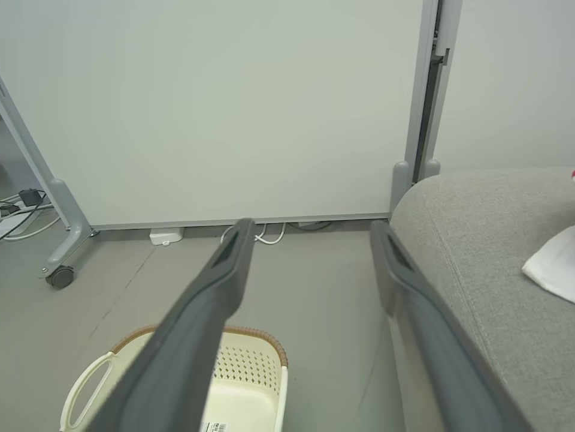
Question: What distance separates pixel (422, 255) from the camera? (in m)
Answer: 0.361m

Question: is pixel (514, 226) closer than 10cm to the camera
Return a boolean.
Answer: false

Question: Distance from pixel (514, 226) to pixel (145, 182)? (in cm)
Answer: 84.1cm

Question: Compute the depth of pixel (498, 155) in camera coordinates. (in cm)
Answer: 69.6cm

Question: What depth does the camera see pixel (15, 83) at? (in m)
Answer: 0.705m

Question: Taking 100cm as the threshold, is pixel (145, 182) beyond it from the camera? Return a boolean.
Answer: false

